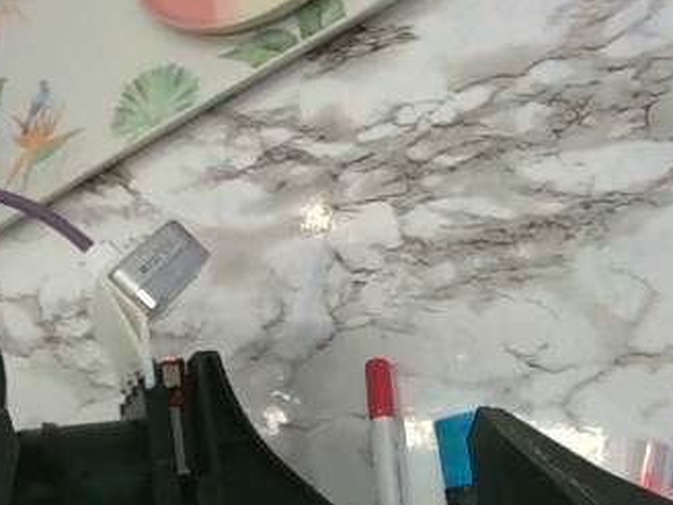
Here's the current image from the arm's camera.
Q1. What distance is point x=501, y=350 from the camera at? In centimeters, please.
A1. It's about 39.0 centimeters away.

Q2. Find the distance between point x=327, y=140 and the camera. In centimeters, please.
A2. 47.9 centimeters from the camera.

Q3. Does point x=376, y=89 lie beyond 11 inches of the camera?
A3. yes

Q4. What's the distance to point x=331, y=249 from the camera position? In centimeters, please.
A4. Point x=331, y=249 sits about 45.1 centimeters away.

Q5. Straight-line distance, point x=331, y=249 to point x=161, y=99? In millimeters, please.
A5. ~176 millimeters

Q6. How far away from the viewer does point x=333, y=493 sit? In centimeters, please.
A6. About 39.8 centimeters from the camera.

